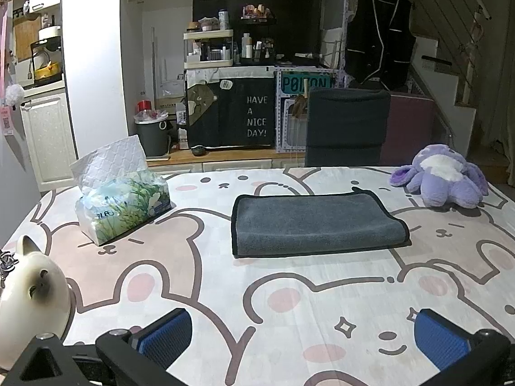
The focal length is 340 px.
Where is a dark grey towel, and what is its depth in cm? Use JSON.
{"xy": [315, 224], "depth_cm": 60.7}
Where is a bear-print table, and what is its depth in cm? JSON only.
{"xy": [304, 291], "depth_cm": 47.7}
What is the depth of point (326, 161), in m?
1.51
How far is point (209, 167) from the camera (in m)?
2.27
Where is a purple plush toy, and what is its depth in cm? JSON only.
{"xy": [442, 183], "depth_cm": 68.5}
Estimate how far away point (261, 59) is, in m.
2.04
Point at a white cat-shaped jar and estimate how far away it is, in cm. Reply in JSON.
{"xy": [20, 305], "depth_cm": 29.1}
